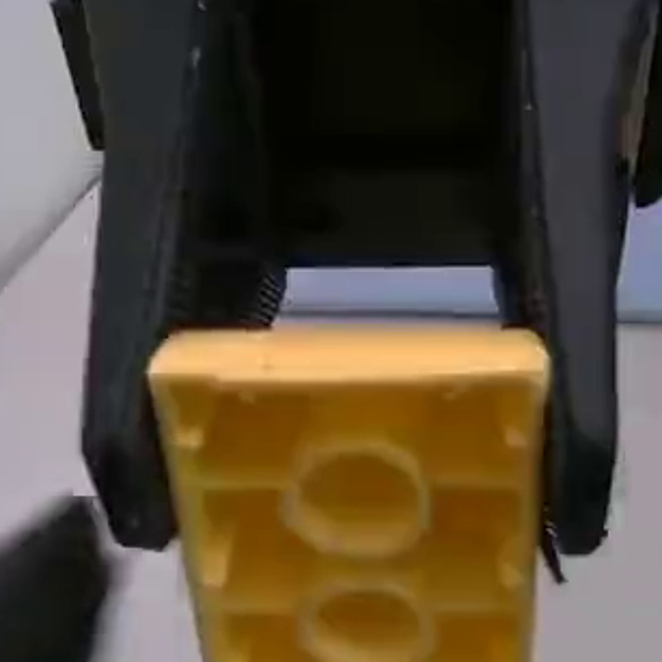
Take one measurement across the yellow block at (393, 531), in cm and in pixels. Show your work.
Real size: about 3.0 cm
Opposite edges: (182, 531), (538, 531)
Size in the image = 538 - 182 = 356 px
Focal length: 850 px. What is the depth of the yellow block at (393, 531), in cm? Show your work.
Distance = focal length * real size / size in the image = 850 * 3.0 / 356 = 7.2 cm
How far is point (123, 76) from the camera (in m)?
0.088
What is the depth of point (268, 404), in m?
0.067
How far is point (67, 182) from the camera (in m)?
0.762
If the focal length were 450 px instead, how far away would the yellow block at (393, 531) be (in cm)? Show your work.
Distance = focal length * real size / size in the image = 450 * 3.0 / 356 = 3.8 cm
